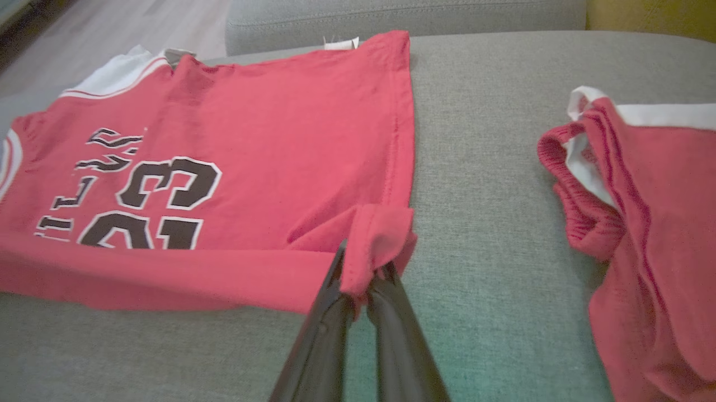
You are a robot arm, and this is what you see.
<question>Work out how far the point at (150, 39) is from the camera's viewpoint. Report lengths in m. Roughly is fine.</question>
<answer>1.16m</answer>
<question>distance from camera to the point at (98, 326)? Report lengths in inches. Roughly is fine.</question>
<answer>6in</answer>
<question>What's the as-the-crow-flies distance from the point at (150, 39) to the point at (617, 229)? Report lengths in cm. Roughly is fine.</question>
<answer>166cm</answer>
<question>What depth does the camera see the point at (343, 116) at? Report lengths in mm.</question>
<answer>210mm</answer>
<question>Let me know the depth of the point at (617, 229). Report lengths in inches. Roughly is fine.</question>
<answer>5in</answer>
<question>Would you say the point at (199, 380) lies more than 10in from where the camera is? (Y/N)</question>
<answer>N</answer>
